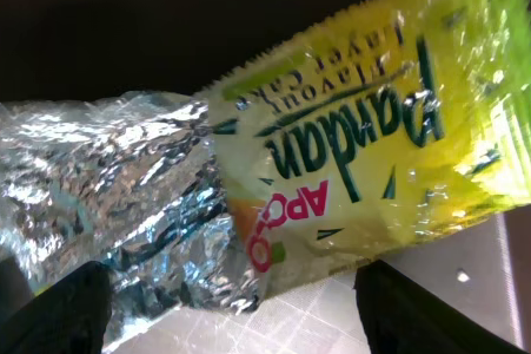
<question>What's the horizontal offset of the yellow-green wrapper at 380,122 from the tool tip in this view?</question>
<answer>3.4 cm to the right.</answer>
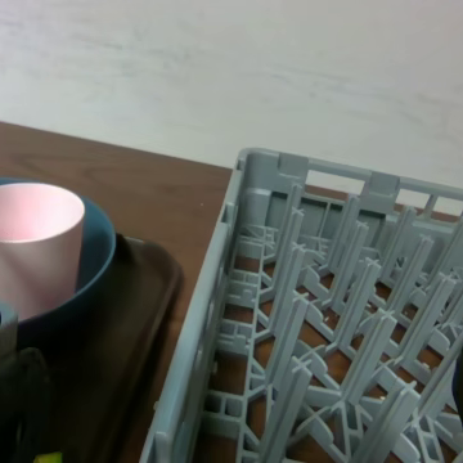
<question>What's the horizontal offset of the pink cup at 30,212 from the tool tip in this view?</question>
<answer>15.6 cm to the left.</answer>
